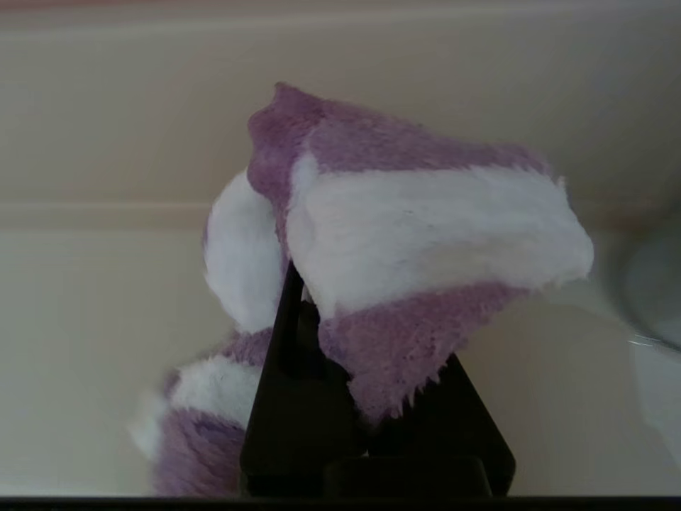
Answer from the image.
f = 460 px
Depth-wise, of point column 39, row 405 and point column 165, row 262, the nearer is point column 39, row 405.
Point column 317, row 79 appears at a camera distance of 159 millimeters.
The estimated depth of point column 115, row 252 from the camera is 207 millimeters.
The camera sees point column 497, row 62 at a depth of 153 millimeters.
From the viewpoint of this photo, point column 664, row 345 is 163 millimeters away.
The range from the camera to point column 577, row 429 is 153 millimeters.
